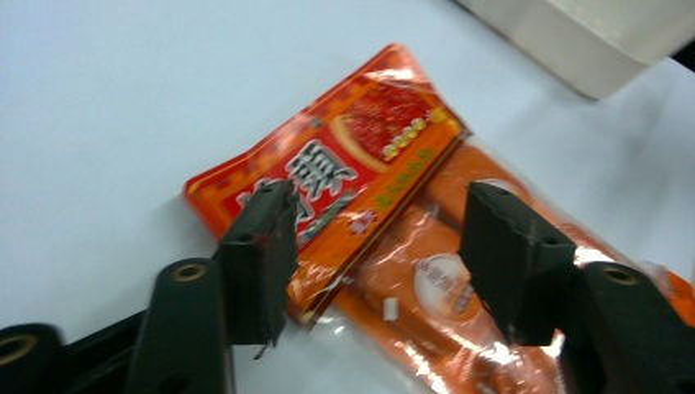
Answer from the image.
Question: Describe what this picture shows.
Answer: The dark jaws of a gripper are held over shiny red and orange food packets on a pale surface, with part of a whitish container in the top right corner.

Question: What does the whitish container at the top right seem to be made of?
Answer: Probably plastic

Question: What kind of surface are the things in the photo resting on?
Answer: They are resting on a plain, pale surface that looks like a tabletop.

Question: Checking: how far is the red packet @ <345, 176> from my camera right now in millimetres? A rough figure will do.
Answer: approximately 204 mm

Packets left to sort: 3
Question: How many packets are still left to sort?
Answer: There are 3 packets left to sort.

